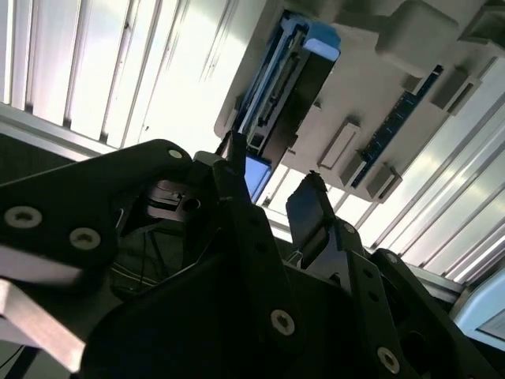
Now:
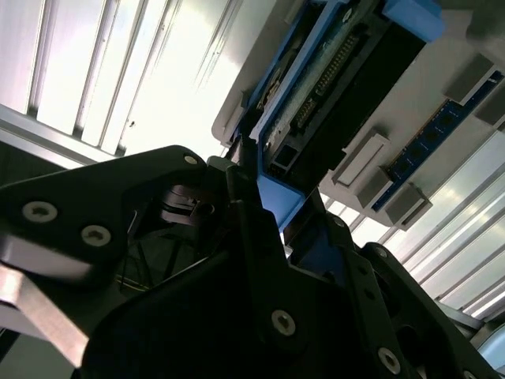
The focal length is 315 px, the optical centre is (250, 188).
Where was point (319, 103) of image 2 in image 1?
[274, 103]
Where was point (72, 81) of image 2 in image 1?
[98, 97]
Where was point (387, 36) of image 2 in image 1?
[311, 61]
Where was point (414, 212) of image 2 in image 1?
[388, 186]
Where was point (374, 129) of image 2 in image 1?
[347, 119]
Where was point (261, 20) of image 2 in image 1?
[246, 37]
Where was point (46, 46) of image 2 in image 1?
[76, 70]
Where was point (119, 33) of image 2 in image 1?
[133, 56]
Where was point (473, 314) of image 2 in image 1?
[455, 279]
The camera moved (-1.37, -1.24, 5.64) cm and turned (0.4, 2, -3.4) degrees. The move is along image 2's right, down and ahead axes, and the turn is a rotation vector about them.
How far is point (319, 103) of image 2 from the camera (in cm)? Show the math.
Match in image 1: (274, 103)
Lens distortion: small
Without the rotation = (274, 103) rotated by (-0.4, -2, 3.4) degrees = (268, 107)
Shift in x = 268 − 319 = -51 px
Pixels from centre = 268 − 250 = 18 px
Depth = (focal length × move right − pixels from centre × move ahead) ÷ shift = (315 × (-1.37) − 18 × 5.64) ÷ (-51) = (-431.55 − 101.52) ÷ (-51) = -533.07 ÷ (-51) = 10.5 cm
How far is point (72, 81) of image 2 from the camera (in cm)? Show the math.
Match in image 1: (98, 97)
Lens distortion: small
Without the rotation = (98, 97) rotated by (-0.4, -2, 3.4) degrees = (90, 89)
Shift in x = 90 − 72 = 18 px
Pixels from centre = 90 − 250 = -160 px
Depth = (focal length × move right − pixels from centre × move ahead) ÷ shift = (315 × (-1.37) − (-160) × 5.64) ÷ 18 = (-431.55 − (-902.4)) ÷ 18 = 470.85 ÷ 18 = 26.2 cm
